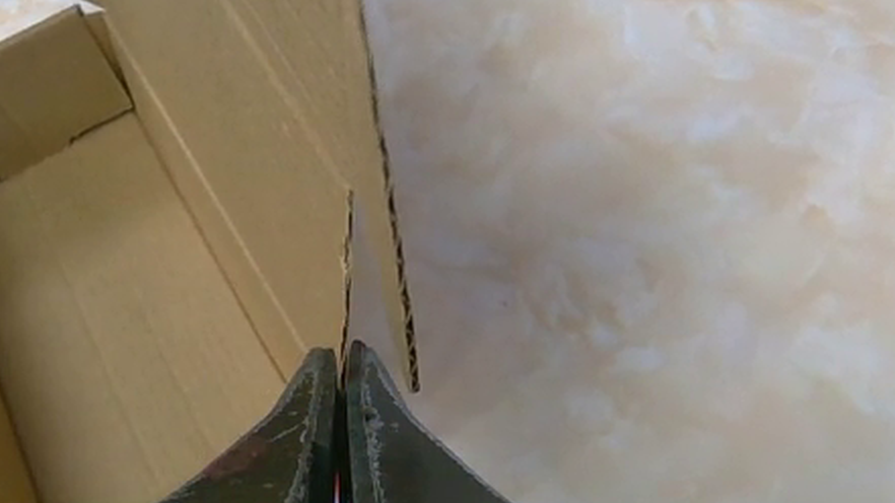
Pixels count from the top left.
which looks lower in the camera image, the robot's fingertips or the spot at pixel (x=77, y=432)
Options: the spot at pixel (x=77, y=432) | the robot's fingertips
the spot at pixel (x=77, y=432)
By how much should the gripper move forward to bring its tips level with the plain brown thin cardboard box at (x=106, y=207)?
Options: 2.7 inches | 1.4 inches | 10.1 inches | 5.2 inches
5.2 inches
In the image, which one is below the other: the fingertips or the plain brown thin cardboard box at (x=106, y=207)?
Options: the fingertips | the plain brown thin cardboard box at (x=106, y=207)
the fingertips
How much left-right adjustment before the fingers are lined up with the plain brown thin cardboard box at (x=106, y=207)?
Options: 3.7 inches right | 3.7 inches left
3.7 inches left
